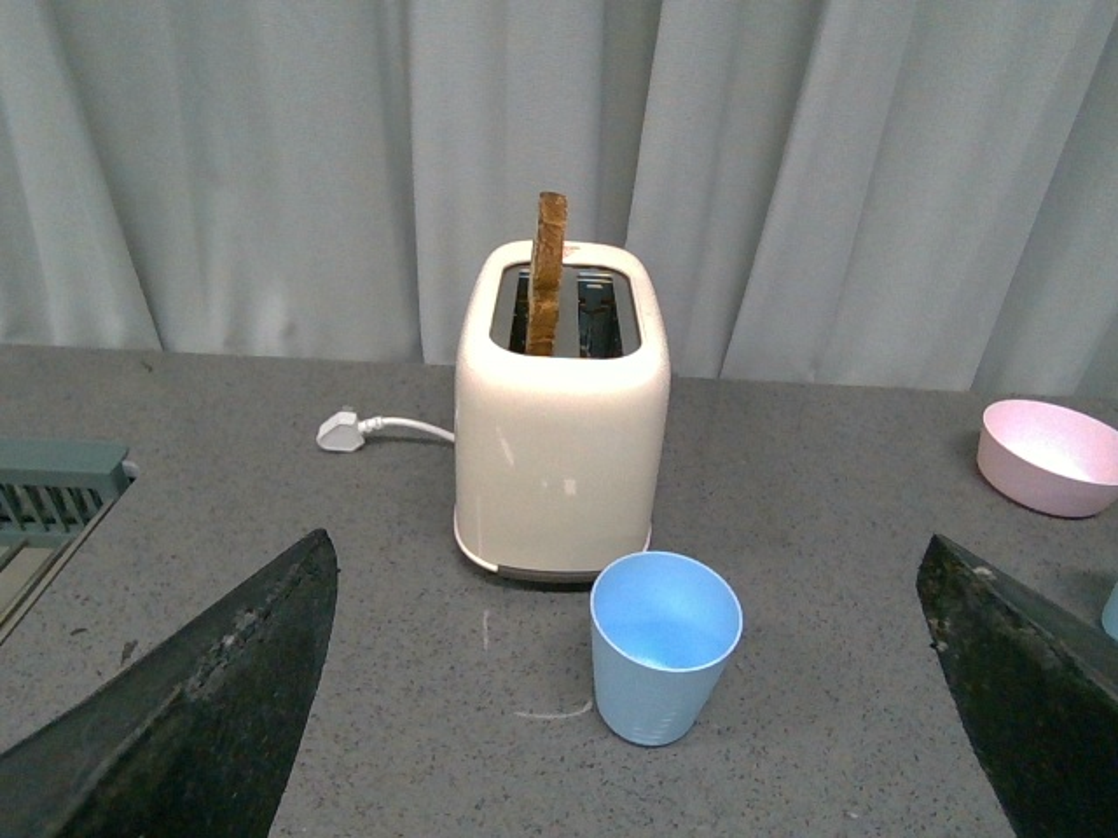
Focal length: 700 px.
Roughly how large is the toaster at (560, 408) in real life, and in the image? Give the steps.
Physical span ≈ 24.4 cm
Endpoints: (550, 581), (571, 243)
Span in the image = √((571 − 550)² + (581 − 243)²) = 339 px
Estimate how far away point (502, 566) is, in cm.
44.5
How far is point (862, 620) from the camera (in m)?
0.456
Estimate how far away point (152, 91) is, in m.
0.573
